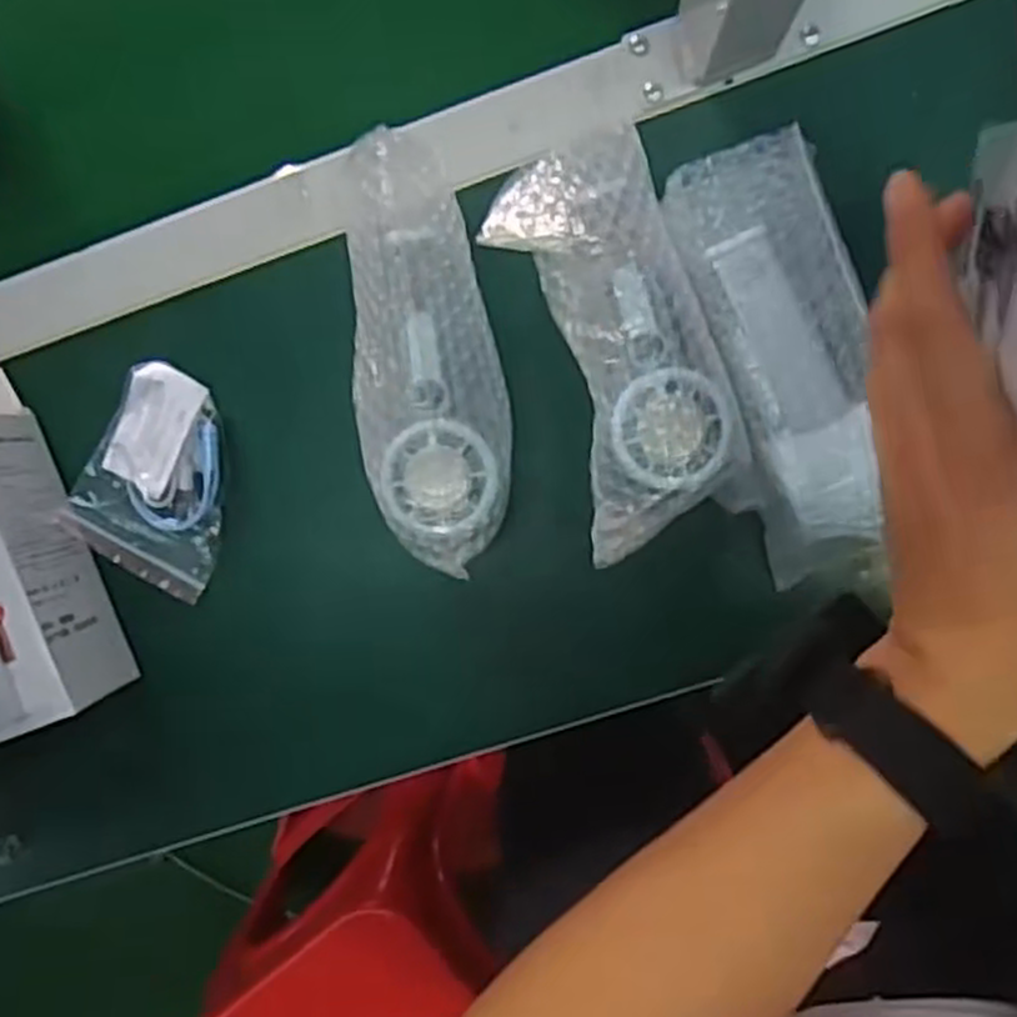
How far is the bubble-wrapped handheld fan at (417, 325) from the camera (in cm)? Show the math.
Edges: (381, 127), (463, 580)
Real size ≈ 23.0 cm
Size in pixels = √((463 − 381)² + (580 − 127)²) = 460 px
Focal length ≈ 940 px
Depth = focal length × real size / size in pixels = 940 × 23.0 / 460 = 47.0 cm
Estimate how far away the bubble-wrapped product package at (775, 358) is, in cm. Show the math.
Edges: (730, 146), (863, 587)
Real size ≈ 22.7 cm
Size in pixels = √((863 − 730)² + (587 − 146)²) = 461 px
Depth = focal length × real size / size in pixels = 940 × 22.7 / 461 = 46.3 cm
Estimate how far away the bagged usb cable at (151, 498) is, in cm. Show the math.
Edges: (208, 388), (122, 568)
Real size ≈ 11.3 cm
Size in pixels = √((208 − 122)² + (568 − 388)²) = 199 px
Depth = focal length × real size / size in pixels = 940 × 11.3 / 199 = 53.4 cm
